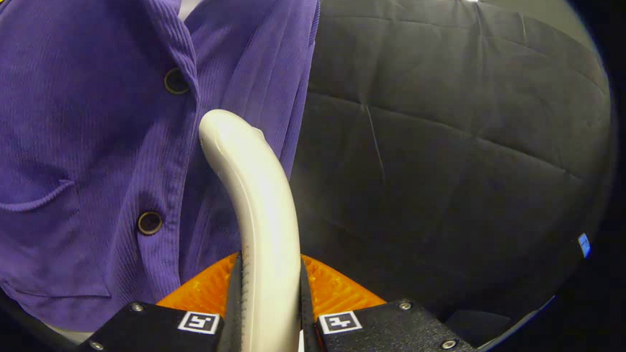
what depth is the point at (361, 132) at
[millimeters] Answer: About 610mm
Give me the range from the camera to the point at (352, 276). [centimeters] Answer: About 62.7cm
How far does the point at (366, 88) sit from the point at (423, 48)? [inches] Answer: About 8.8in
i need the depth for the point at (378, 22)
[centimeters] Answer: About 56.2cm
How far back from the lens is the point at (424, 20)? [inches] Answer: About 19.5in
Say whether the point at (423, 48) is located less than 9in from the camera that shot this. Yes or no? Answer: No
